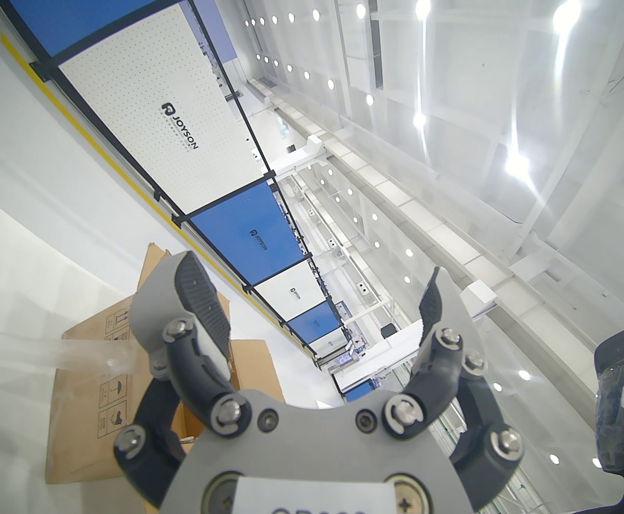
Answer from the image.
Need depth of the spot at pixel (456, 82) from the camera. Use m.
3.809 m.
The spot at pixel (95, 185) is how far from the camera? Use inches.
60.4 in.
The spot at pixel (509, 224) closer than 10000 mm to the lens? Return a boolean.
True
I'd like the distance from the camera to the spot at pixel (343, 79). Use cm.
567.3 cm.
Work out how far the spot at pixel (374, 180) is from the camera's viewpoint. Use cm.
652.5 cm.
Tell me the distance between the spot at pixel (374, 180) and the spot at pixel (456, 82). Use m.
2.958 m.
